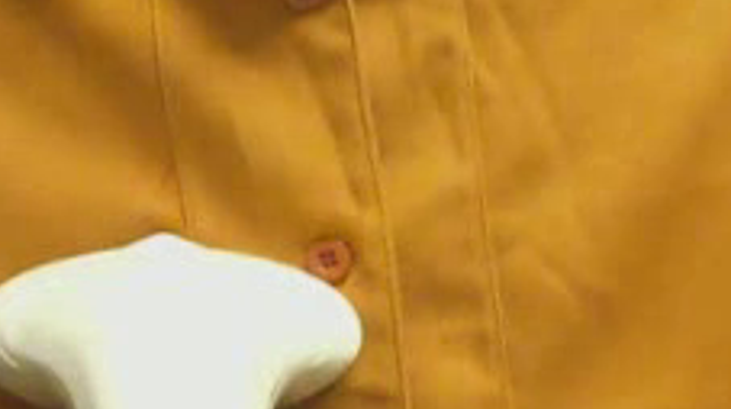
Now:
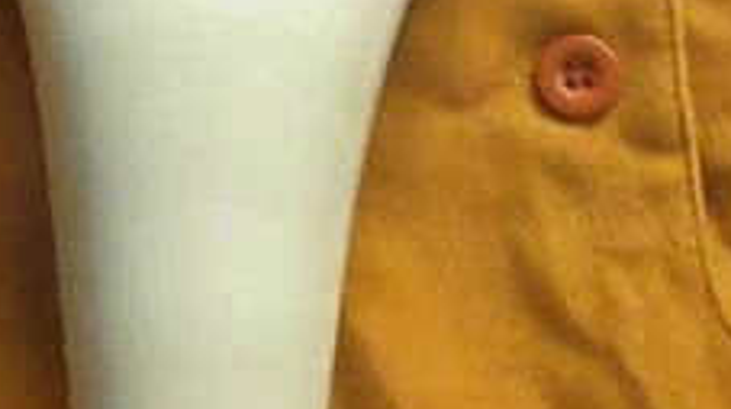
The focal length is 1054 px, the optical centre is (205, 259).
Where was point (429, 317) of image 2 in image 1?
out of view
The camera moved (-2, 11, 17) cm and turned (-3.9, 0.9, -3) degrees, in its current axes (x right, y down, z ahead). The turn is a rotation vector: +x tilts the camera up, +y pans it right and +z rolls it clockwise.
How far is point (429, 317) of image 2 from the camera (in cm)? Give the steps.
Match in image 1: out of view, so can't triangulate
Depth by eye: about 16.2 cm
